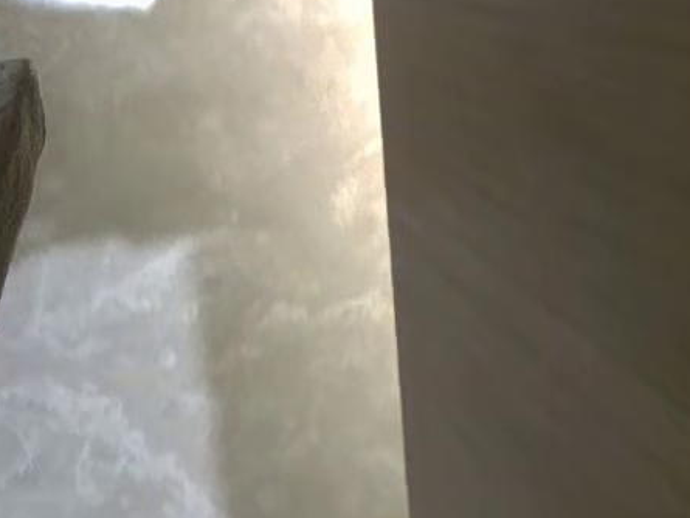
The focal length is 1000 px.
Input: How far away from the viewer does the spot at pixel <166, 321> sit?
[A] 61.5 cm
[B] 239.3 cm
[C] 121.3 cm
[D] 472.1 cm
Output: A
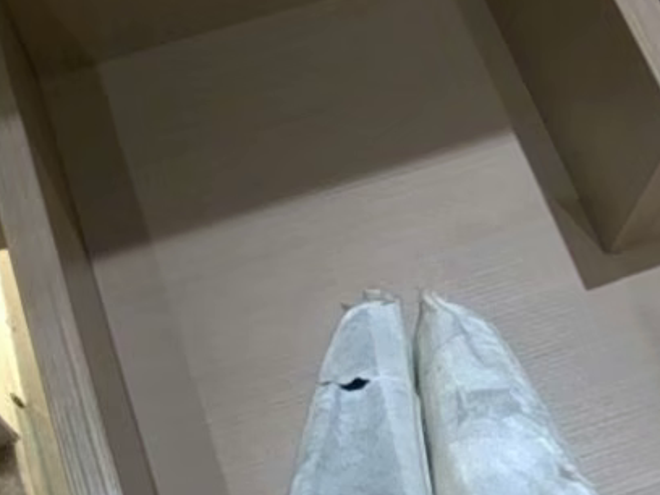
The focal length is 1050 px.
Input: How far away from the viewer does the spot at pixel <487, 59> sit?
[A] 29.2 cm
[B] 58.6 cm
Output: B
